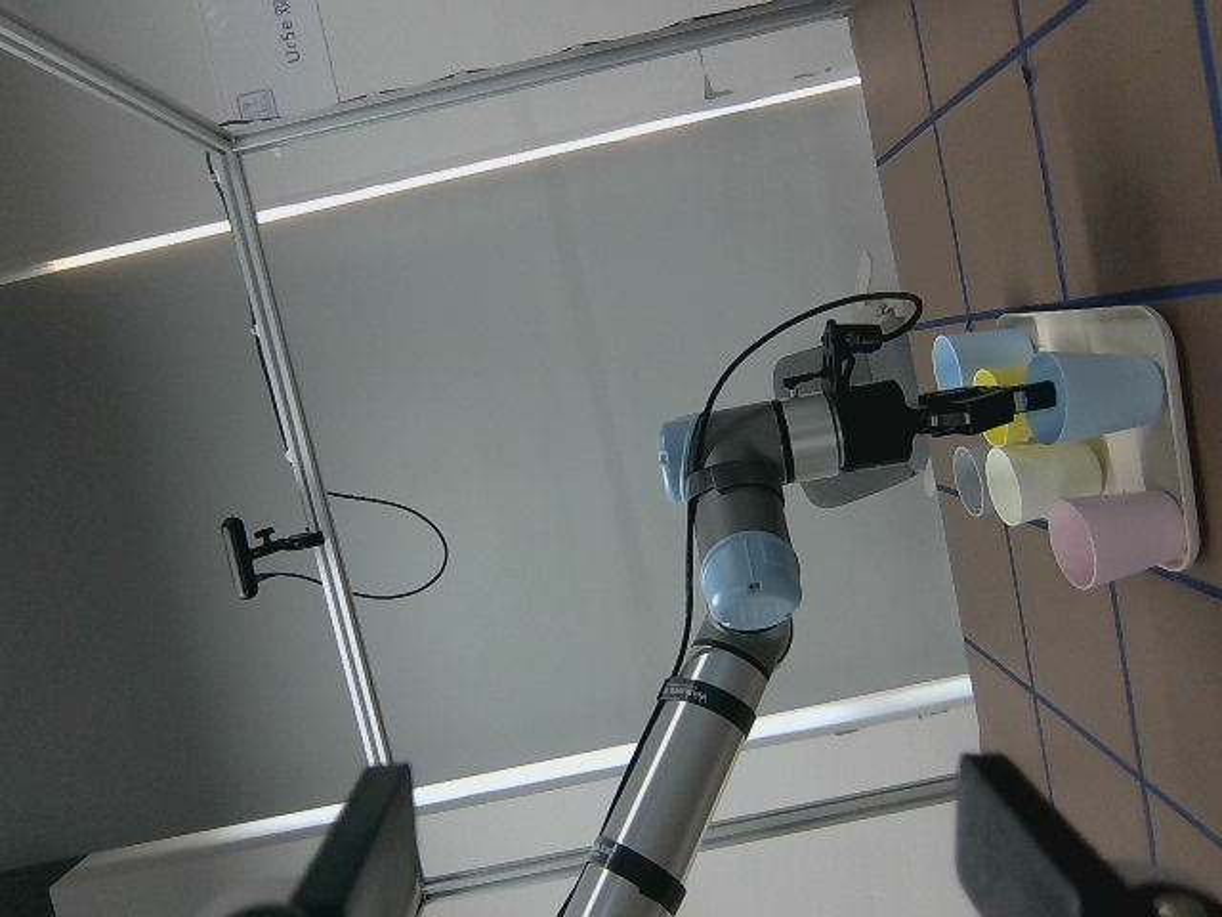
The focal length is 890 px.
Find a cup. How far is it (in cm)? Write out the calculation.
Location: (1114, 535)
Opposite edges: (1111, 496), (1124, 575)
Size in the image = √((1124 - 1111)² + (575 - 496)²) = 80 px
Physical size ≈ 6.4 cm
Depth = focal length × physical size / size in the image = 890 × 6.4 / 80 = 71.2 cm
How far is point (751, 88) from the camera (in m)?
2.434
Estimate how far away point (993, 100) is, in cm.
88.2
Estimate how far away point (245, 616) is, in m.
2.571
